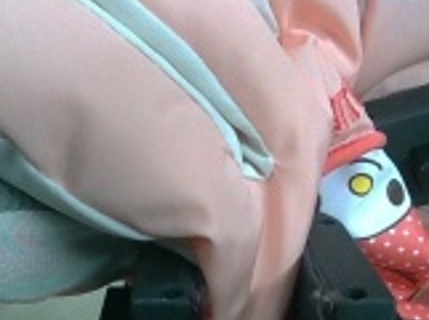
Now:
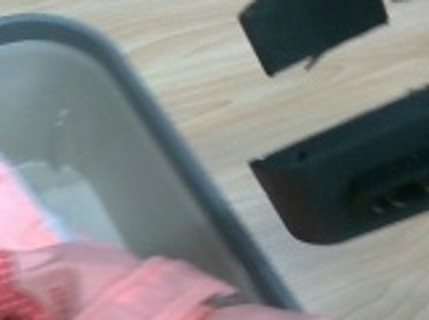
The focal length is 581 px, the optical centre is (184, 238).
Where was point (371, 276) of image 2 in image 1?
out of view
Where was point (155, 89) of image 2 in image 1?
out of view
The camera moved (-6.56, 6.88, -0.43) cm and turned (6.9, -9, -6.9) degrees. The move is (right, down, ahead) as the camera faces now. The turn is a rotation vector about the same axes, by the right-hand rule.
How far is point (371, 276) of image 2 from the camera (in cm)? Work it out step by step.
In image 1: out of view, so can't triangulate
Estimated depth: about 31.4 cm
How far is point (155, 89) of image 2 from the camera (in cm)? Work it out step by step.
In image 1: out of view, so can't triangulate
Estimated depth: about 36.9 cm
